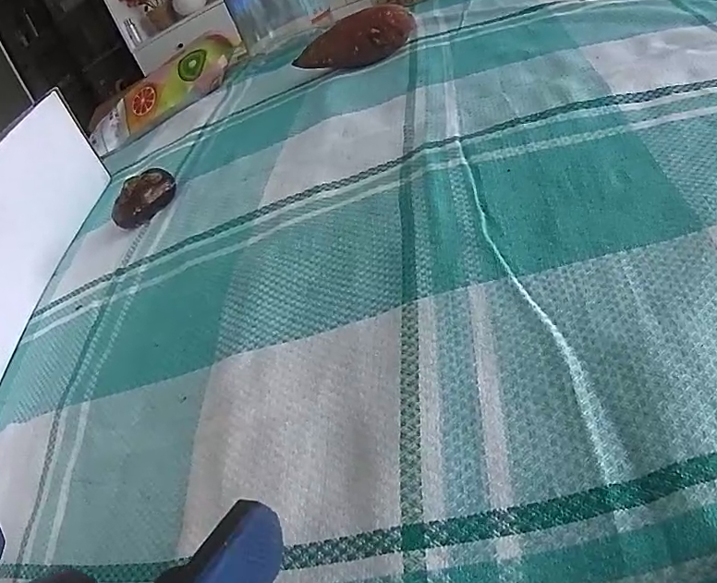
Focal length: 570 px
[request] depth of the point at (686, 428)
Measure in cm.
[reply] Roughly 11.1 cm.
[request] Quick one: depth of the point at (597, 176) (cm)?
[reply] Roughly 19.2 cm.
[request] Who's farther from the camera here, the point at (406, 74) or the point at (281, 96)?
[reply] The point at (281, 96).
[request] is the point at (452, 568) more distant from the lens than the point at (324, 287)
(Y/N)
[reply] N.
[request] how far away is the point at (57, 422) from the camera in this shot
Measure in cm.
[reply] Roughly 23.8 cm.
